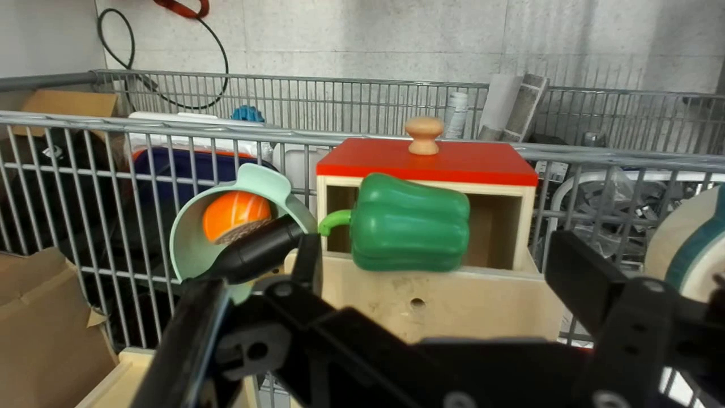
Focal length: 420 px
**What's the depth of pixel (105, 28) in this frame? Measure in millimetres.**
1055 millimetres

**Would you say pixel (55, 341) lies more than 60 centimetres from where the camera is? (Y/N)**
N

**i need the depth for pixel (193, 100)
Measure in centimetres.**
105.4 centimetres

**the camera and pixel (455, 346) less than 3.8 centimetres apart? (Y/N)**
N

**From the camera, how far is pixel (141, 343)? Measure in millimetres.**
441 millimetres

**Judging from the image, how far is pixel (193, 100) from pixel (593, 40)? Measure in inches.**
36.7 inches

